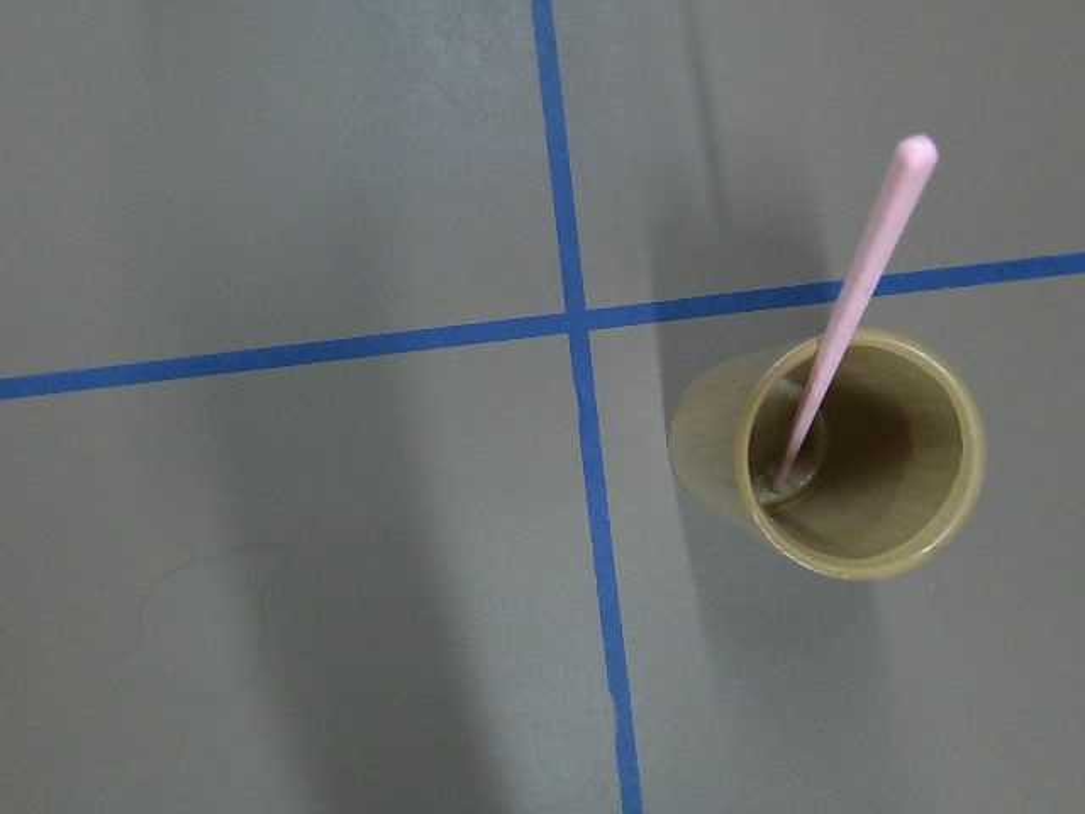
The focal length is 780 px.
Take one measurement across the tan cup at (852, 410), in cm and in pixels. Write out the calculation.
Real size ≈ 7.8 cm
Edges: (772, 544), (896, 338)
Size in pixels = √((896 − 772)² + (544 − 338)²) = 240 px
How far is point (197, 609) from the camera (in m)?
0.38
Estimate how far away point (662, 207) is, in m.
0.38
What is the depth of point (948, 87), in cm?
38.0
